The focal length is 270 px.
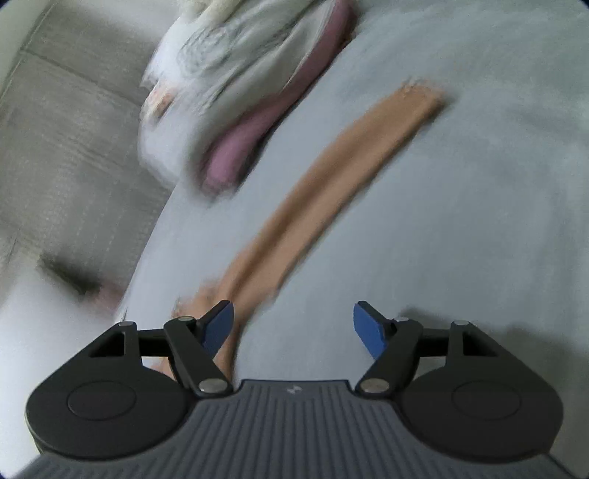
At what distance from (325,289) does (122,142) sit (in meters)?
2.437

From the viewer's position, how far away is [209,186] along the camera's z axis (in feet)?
1.927

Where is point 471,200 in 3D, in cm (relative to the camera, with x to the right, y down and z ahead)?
(12.2, -2.8, 16.3)

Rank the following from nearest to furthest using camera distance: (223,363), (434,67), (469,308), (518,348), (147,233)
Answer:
(518,348)
(469,308)
(434,67)
(223,363)
(147,233)

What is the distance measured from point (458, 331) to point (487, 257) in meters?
0.093

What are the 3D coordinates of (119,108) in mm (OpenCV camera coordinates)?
(-1508, -1129, 1767)

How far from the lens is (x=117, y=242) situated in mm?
2277

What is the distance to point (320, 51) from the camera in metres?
0.426

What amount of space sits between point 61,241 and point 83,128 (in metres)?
1.151

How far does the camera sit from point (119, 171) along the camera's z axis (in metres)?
2.009

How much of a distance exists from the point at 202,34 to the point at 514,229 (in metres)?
0.630

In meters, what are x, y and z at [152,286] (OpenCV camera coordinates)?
(-0.579, 0.181, 0.985)

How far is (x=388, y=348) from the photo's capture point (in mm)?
74

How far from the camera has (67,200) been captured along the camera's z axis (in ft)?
6.199

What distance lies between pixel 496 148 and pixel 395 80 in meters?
0.178

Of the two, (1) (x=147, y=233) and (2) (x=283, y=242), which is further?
(1) (x=147, y=233)

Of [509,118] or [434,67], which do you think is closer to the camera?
[509,118]

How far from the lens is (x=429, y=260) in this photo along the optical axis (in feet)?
0.576

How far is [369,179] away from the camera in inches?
9.89

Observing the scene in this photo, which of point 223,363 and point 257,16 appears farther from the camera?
point 257,16

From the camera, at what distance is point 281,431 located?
43 mm

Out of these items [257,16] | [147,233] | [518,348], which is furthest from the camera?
[147,233]

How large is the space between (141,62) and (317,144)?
2.333 meters
